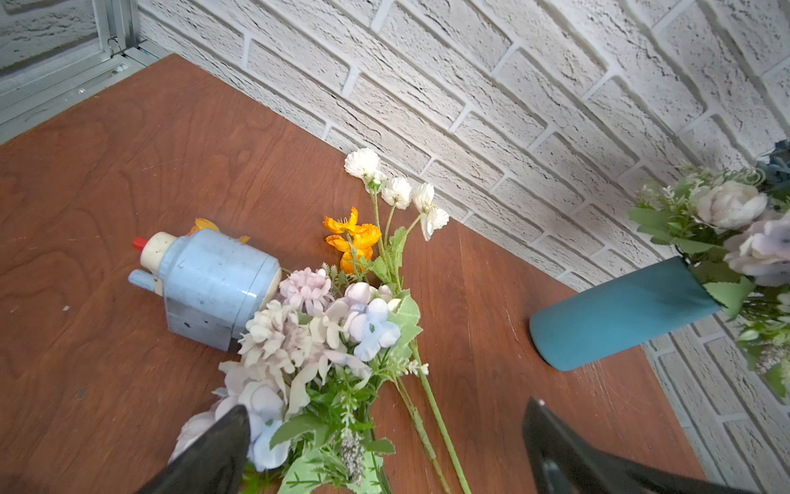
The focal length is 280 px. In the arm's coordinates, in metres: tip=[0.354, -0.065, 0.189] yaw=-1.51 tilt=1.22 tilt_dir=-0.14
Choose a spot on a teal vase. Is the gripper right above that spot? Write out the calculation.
Teal vase: pixel (648, 302)
Going straight down, the gripper lands at: (283, 463)
Offset right in the picture ≈ 0.396 m
Offset up in the picture ≈ 0.164 m
Picture right, in the arm's axes = (cos(yaw), sin(yaw)) = (cos(-1.51), sin(-1.51)) = (0.061, -0.998)
Picture up, in the arm's axes = (-sin(yaw), cos(yaw)) = (0.998, 0.061)
Move = offset right · picture right + offset up · picture up = 0.396 · (0.061, -0.998) + 0.164 · (0.998, 0.061) = (0.188, -0.385) m
New position = tip + move = (0.354, -0.065) + (0.188, -0.385) = (0.542, -0.450) m
Distance to move = √(0.188² + (-0.385)²) = 0.428 m
Lined up (within 0.02 m)? 0.428 ≥ 0.02, so no
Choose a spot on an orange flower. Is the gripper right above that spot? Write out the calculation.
Orange flower: pixel (366, 237)
Going straight down, the gripper lands at: (283, 463)
Offset right in the picture ≈ 0.053 m
Offset up in the picture ≈ 0.223 m
Picture right, in the arm's axes = (cos(yaw), sin(yaw)) = (cos(-1.51), sin(-1.51)) = (0.061, -0.998)
Picture up, in the arm's axes = (-sin(yaw), cos(yaw)) = (0.998, 0.061)
Move = offset right · picture right + offset up · picture up = 0.053 · (0.061, -0.998) + 0.223 · (0.998, 0.061) = (0.226, -0.039) m
New position = tip + move = (0.354, -0.065) + (0.226, -0.039) = (0.580, -0.104) m
Distance to move = √(0.226² + (-0.039)²) = 0.229 m
Lined up (within 0.02 m)? 0.229 ≥ 0.02, so no
